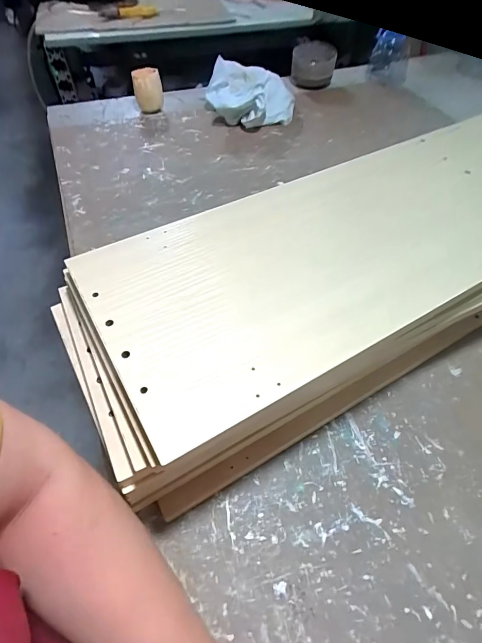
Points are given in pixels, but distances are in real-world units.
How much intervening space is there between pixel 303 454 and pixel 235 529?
95mm

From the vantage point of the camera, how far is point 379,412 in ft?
1.344

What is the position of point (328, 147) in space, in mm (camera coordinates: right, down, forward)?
(176, -351, 762)

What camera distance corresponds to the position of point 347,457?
37.9cm

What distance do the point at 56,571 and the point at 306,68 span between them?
1.046m

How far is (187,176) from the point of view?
67.2cm

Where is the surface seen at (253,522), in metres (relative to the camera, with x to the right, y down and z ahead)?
(0.011, 0.181, 0.340)

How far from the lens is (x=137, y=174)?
689 millimetres

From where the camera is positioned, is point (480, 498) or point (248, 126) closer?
point (480, 498)

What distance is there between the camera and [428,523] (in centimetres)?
34.7

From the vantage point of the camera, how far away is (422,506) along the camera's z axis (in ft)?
1.165

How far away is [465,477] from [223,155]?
0.649 meters

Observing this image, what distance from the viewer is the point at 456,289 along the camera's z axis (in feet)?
1.003

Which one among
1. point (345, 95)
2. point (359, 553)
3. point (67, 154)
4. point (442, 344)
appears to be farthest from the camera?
point (345, 95)

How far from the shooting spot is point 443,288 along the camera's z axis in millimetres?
305

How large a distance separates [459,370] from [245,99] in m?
0.639

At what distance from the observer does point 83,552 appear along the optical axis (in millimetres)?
220

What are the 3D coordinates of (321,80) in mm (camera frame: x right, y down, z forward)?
(194, -584, 915)

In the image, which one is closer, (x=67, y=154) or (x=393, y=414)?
(x=393, y=414)

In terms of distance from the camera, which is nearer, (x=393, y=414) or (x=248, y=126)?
(x=393, y=414)

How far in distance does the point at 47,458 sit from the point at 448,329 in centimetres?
43.4

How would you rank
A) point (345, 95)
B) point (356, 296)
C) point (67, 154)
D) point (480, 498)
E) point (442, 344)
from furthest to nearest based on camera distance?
1. point (345, 95)
2. point (67, 154)
3. point (442, 344)
4. point (480, 498)
5. point (356, 296)

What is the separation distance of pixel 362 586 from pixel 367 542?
0.034 metres
